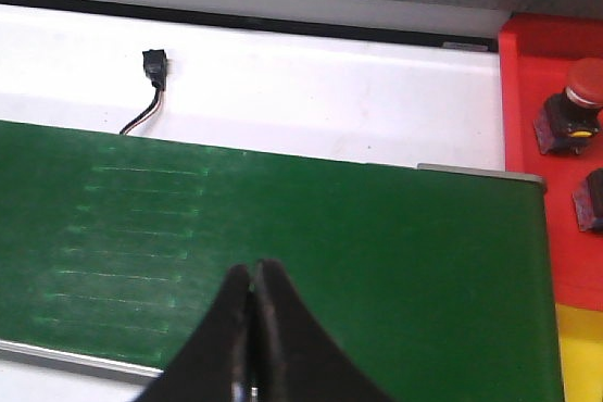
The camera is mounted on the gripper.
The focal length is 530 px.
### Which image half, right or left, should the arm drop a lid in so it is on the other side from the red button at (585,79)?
left

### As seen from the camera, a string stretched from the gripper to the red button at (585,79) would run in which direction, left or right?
right

